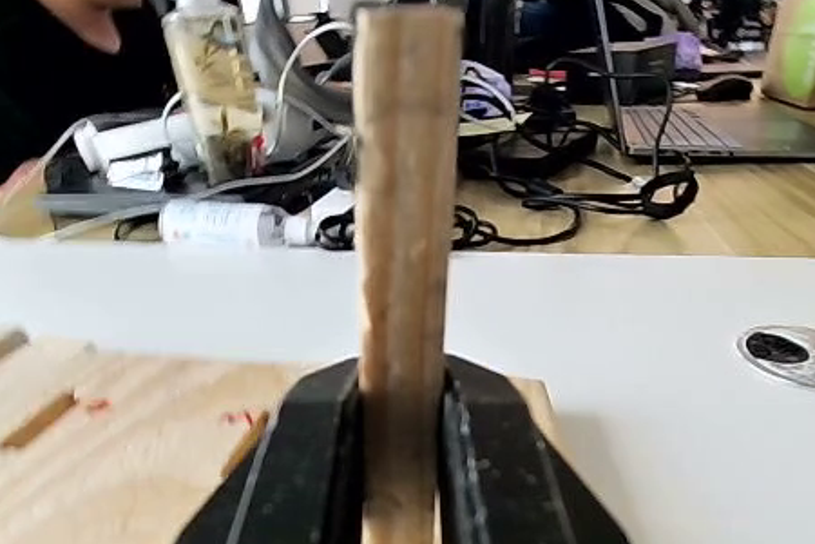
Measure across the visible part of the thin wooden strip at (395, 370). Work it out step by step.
Actual size ≈ 1.3 cm
Opposite edges: (358, 369), (445, 372)
Size in the image = sqrt((445 - 358)^2 + (372 - 369)^2) = 87 px
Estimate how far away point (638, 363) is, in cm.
26.6
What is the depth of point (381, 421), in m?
0.084
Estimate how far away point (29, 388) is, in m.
0.233
